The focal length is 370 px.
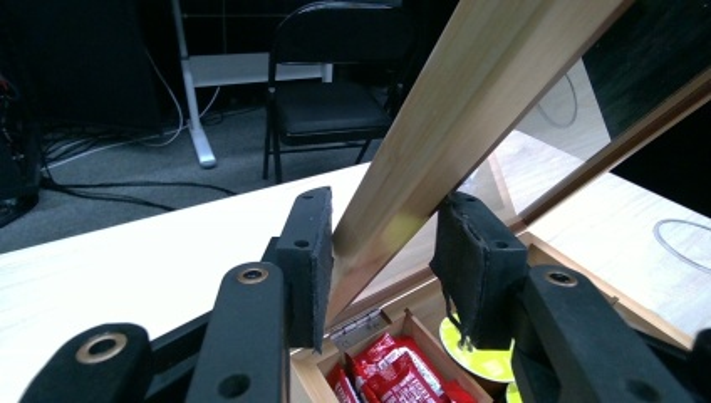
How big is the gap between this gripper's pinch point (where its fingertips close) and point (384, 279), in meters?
0.113

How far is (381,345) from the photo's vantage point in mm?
216

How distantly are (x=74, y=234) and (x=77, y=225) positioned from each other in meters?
0.044

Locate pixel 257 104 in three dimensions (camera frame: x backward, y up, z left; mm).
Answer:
(-2375, 631, 641)

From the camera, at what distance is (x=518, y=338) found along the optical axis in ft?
0.244

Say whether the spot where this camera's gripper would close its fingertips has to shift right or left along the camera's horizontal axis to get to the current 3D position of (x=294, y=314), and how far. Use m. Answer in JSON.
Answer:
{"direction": "left", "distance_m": 0.023}

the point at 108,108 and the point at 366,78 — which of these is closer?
the point at 108,108

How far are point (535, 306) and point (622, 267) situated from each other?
1.404ft

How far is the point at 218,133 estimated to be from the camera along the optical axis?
2009 mm

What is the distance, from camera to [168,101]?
1.914 meters

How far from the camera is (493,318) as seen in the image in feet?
0.256

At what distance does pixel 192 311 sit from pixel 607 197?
1.820 feet

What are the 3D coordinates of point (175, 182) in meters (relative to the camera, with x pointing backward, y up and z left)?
(-1.590, 0.085, 0.791)

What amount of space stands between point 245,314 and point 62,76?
1.997 meters

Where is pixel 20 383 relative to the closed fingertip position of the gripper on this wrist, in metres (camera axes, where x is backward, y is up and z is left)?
(-0.136, -0.118, 0.240)

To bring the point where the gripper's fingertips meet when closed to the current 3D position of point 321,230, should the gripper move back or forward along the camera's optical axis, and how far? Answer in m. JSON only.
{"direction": "back", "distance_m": 0.027}

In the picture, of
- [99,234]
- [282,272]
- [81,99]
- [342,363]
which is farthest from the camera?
[81,99]

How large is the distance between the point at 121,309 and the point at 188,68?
5.702 ft

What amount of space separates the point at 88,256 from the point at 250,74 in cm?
180.1

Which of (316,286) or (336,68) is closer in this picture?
(316,286)

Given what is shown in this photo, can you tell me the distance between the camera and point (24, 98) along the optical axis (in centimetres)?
156.2

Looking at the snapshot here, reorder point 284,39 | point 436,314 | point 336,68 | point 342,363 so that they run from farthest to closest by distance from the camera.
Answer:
point 336,68, point 284,39, point 436,314, point 342,363

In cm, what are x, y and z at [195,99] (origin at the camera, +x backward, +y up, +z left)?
(-185.1, 51.9, 81.8)

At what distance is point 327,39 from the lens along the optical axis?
3.307 feet

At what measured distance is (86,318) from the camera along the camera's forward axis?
293 mm

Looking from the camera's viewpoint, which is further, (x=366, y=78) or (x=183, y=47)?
(x=366, y=78)

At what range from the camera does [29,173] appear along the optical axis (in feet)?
4.432
